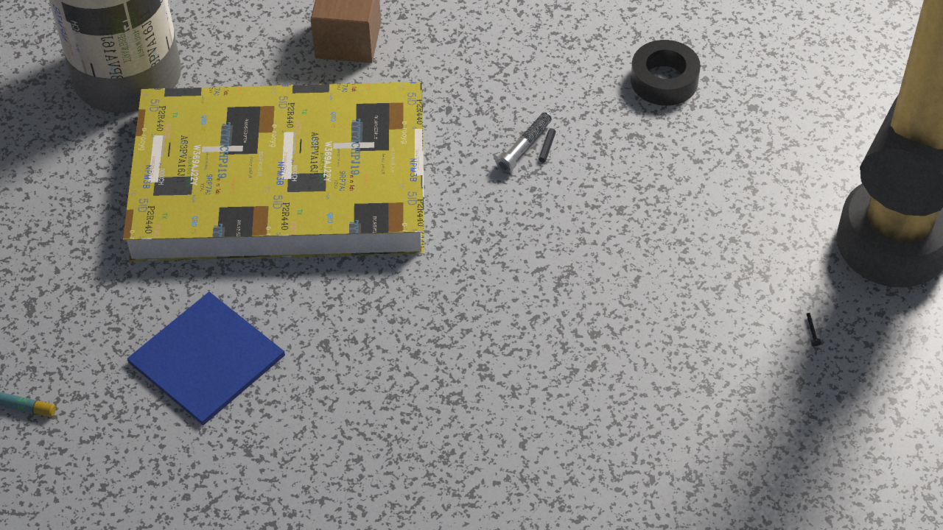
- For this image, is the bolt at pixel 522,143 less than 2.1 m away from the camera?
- Yes.
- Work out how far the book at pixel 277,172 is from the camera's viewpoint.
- Around 1.31 m.
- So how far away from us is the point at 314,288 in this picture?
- Around 1.28 m.
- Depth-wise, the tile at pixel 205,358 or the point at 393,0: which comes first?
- The tile at pixel 205,358.
